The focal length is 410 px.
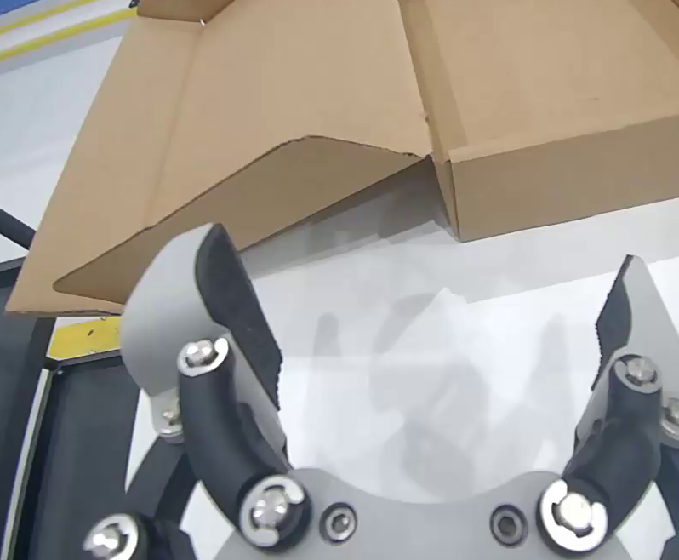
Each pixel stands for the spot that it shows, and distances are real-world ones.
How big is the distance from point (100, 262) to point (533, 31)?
0.329 m

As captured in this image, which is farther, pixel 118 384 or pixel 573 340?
pixel 118 384

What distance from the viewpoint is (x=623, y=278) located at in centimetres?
9.7

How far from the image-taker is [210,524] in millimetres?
194

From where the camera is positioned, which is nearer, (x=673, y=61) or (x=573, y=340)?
(x=573, y=340)

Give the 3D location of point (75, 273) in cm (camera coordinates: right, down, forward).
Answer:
(-13.0, -0.4, 21.9)

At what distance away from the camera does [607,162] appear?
16.4 cm

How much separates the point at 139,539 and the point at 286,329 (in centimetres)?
15.6

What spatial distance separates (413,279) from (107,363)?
0.681 m

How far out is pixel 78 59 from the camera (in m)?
1.611

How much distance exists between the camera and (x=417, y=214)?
24.1 cm

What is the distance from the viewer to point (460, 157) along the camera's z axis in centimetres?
15.9

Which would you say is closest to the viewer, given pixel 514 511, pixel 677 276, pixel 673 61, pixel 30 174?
pixel 514 511

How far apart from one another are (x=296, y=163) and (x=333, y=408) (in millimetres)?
117

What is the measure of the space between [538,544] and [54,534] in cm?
81.7

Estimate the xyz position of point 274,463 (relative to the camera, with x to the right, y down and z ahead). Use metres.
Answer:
(-0.012, 0.033, 0.080)

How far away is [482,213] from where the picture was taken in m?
0.195

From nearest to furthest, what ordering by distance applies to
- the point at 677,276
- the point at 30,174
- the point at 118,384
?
the point at 677,276 → the point at 118,384 → the point at 30,174

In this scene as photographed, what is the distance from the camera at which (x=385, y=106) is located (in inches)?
7.65

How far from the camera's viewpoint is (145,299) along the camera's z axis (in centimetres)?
10.1

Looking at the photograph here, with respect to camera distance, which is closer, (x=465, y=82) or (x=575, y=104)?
(x=575, y=104)

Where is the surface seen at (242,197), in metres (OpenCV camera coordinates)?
(-0.042, -0.036, 0.183)

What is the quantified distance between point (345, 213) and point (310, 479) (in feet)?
0.661
